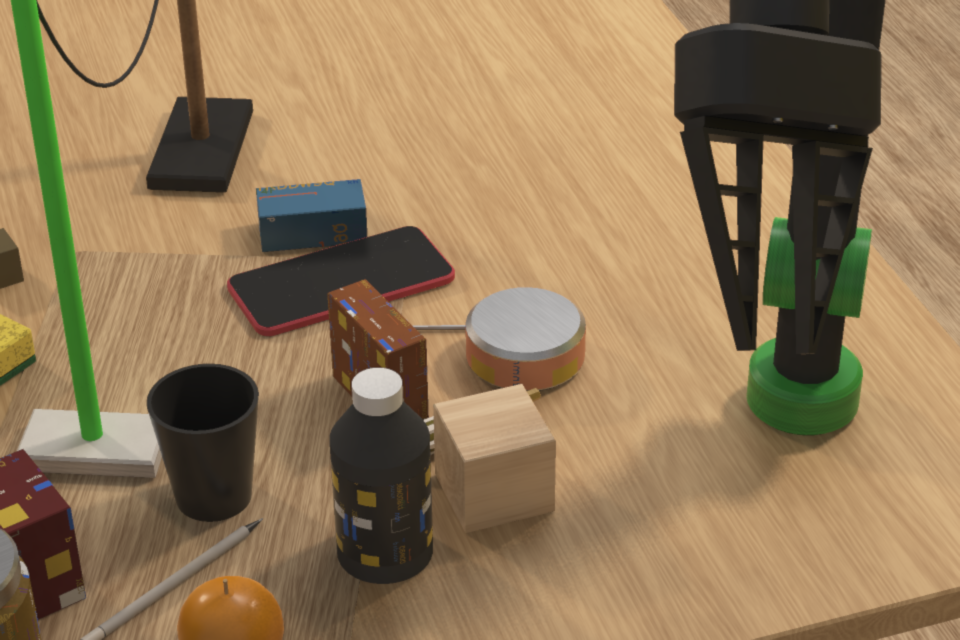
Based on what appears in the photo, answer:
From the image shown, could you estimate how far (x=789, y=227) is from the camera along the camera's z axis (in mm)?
1327

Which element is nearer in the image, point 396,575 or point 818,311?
point 818,311

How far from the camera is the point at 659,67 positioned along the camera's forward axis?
1792 mm

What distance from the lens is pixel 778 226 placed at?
1335 millimetres

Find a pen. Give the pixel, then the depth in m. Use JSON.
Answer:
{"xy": [170, 582], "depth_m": 1.267}

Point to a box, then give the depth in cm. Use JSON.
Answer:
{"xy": [311, 215], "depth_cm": 155.5}

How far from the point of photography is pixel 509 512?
4.313ft

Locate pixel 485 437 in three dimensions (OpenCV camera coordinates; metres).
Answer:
(0.003, 0.075, 1.294)

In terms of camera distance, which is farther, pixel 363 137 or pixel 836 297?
pixel 363 137

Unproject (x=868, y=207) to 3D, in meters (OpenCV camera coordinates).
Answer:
(0.529, -0.153, 2.778)

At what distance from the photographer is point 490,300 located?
1457mm

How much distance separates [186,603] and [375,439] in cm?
14.7

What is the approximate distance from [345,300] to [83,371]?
0.18m

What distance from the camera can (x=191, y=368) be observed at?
1.32 m

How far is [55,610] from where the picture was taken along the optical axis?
1.25m

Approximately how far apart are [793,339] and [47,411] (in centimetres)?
50.7

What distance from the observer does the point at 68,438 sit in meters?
1.37

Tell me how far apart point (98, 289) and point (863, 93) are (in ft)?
2.36

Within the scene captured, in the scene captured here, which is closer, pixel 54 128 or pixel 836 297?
pixel 54 128
